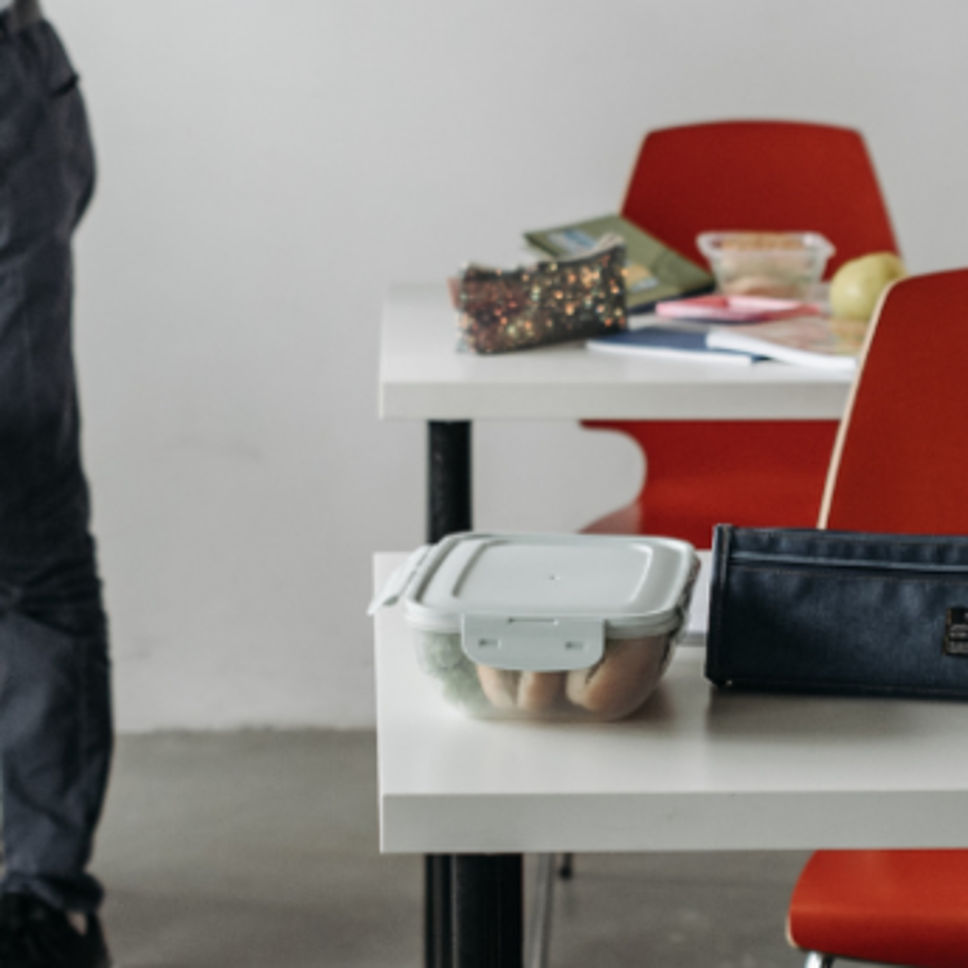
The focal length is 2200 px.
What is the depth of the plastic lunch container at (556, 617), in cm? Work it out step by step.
Edges: (374, 607), (689, 607)
Physical span: about 17.2 cm
Span in pixels = 689 - 374 = 315 px
Distance from the camera = focal length * physical span / span in pixels = 2200 * 17.2 / 315 = 120.1 cm
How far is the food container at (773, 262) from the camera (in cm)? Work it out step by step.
Edges: (697, 250), (832, 252)
Physical span: about 15.7 cm
Span in pixels = sqrt((832 - 697)^2 + (252 - 250)^2) = 135 px
Distance from the camera = focal length * physical span / span in pixels = 2200 * 15.7 / 135 = 255.9 cm
